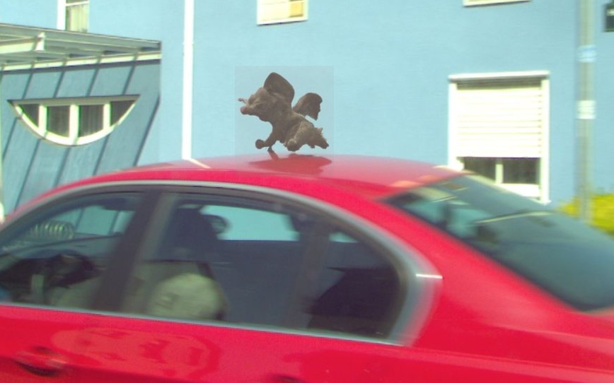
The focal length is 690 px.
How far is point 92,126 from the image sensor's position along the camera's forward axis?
35.2 ft

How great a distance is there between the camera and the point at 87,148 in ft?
33.7

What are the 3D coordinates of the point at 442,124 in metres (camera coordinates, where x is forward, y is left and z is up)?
(7.41, -1.41, 0.69)

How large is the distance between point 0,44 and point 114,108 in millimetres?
3055

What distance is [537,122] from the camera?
23.3ft

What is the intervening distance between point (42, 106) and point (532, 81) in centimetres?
752

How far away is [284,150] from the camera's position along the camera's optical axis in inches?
329

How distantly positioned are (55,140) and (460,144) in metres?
6.50

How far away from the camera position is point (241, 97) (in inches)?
335

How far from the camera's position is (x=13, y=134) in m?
11.0

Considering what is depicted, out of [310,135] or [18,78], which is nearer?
[310,135]

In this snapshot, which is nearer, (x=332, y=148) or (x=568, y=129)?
(x=568, y=129)

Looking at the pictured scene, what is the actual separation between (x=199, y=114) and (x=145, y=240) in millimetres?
5037

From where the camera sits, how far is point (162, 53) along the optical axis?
31.5 feet

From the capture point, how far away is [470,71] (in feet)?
23.8

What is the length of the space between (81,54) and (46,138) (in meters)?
1.82

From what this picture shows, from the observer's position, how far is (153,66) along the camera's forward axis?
31.8 ft

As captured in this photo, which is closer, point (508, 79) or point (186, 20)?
point (508, 79)

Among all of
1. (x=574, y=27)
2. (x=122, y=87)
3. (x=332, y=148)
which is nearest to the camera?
(x=574, y=27)

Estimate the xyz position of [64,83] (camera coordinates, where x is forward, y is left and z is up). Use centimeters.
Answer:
(1050, 378, 162)

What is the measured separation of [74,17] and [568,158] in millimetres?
7881

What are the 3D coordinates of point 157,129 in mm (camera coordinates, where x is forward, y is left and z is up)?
(9701, 2133, 845)

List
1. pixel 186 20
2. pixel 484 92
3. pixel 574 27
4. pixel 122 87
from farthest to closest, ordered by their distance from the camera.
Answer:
1. pixel 122 87
2. pixel 186 20
3. pixel 484 92
4. pixel 574 27
